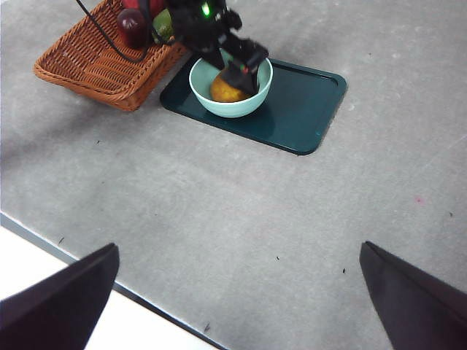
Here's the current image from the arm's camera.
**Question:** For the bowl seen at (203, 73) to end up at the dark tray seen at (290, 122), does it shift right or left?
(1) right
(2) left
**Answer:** (1) right

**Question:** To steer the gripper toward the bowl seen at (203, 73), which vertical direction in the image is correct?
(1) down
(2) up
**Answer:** (2) up

